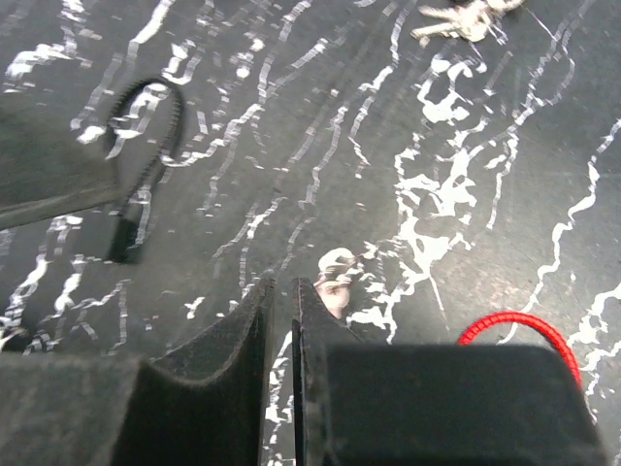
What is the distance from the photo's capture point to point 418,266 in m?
0.241

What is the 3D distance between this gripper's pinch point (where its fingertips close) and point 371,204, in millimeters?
121

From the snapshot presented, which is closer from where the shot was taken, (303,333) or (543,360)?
(543,360)

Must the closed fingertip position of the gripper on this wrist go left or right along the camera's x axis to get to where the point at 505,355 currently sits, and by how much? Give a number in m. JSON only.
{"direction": "right", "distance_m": 0.026}

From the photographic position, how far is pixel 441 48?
26.0 cm

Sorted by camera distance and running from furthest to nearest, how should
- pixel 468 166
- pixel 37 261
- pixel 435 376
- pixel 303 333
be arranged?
pixel 37 261, pixel 468 166, pixel 303 333, pixel 435 376

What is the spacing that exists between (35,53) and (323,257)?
0.306 meters

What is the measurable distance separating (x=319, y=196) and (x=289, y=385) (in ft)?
0.379

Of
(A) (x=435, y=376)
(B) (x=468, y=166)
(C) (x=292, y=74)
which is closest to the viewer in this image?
(A) (x=435, y=376)

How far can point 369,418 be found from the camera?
0.030 meters

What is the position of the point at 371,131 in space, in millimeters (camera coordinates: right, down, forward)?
(37, -63, 262)

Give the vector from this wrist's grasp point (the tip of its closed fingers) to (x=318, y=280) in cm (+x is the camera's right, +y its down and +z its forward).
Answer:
(1.5, 0.9, 10.5)

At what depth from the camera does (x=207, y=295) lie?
27.1 centimetres

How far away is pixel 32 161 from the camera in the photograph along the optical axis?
93mm

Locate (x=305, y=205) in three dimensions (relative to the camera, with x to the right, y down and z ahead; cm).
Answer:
(-0.3, -1.7, 26.5)

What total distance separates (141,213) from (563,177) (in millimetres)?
266

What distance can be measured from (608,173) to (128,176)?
30.2 centimetres

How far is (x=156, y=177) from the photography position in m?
0.296

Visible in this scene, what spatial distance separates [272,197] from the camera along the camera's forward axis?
0.271 metres

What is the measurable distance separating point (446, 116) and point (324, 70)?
8.5 cm

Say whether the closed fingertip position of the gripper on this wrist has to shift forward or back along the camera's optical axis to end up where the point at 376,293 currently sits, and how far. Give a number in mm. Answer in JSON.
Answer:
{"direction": "forward", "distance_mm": 95}

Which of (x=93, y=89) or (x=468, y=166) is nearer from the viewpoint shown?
(x=468, y=166)

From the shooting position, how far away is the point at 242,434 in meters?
0.078

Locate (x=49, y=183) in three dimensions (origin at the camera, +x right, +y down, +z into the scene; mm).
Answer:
(-61, -12, 96)

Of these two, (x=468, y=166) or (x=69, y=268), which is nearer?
(x=468, y=166)

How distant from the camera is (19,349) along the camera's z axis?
0.301 metres

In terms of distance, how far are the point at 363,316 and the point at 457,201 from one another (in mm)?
85
